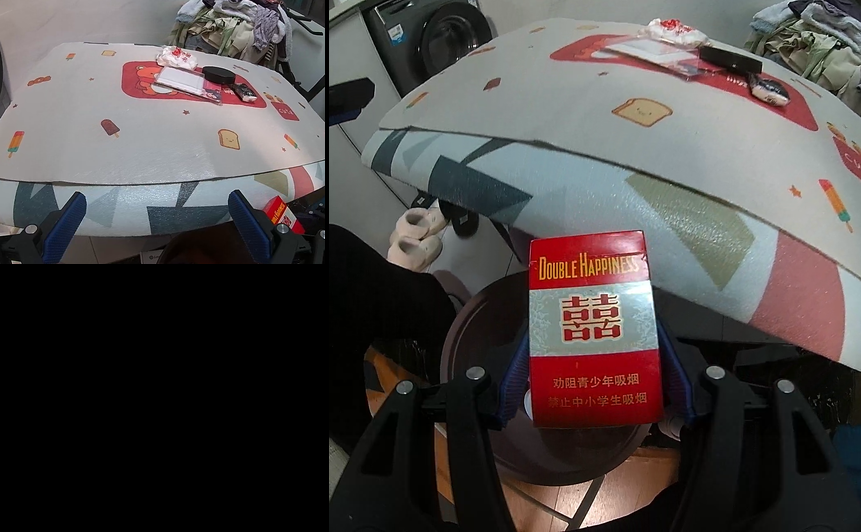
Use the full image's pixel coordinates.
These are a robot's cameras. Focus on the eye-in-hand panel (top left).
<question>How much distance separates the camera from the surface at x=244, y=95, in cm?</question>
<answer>39.0 cm or so.</answer>
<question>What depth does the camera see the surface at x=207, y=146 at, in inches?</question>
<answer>The surface at x=207, y=146 sits about 10.8 in away.</answer>
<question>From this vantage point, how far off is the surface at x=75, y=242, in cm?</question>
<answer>Estimated at 50.8 cm.</answer>
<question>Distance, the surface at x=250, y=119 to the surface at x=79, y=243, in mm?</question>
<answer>About 690 mm apart.</answer>
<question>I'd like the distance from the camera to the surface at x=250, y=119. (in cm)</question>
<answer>Maybe 35.6 cm.</answer>
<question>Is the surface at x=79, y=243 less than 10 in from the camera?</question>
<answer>no</answer>
